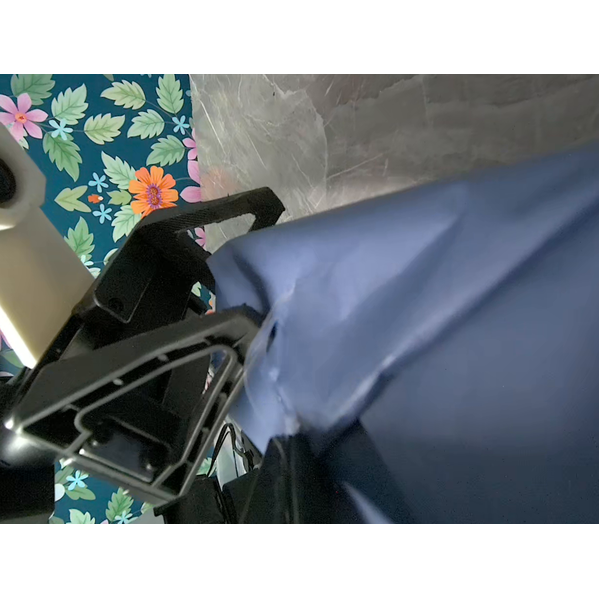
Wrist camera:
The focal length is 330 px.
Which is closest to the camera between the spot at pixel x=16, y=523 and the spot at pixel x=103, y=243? The spot at pixel x=16, y=523.
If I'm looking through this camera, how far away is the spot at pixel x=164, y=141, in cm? I'd estimate 60.5 cm.
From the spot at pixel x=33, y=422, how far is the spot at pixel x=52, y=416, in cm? I get 0.5 cm.
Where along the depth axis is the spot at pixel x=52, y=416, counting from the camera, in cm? Estimated at 10.2 cm.
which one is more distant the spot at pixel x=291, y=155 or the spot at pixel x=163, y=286 My answer is the spot at pixel x=291, y=155.
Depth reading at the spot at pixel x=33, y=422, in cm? Somewhere near 10.0 cm.
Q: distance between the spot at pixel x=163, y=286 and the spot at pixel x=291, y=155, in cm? I get 19.2 cm.
